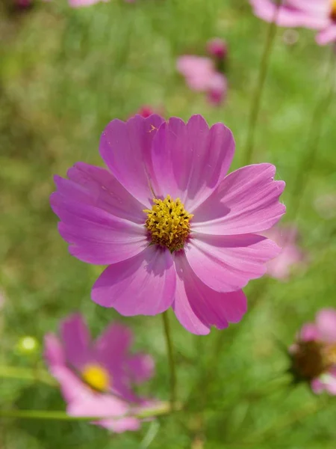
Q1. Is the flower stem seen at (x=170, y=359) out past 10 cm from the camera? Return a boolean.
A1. True

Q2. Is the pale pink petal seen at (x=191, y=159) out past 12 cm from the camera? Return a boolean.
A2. True

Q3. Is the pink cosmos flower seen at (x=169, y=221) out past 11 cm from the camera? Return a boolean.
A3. True

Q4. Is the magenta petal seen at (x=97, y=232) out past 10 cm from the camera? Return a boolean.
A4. True

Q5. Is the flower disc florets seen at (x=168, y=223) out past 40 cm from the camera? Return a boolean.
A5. False

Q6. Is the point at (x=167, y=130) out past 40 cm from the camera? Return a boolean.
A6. False

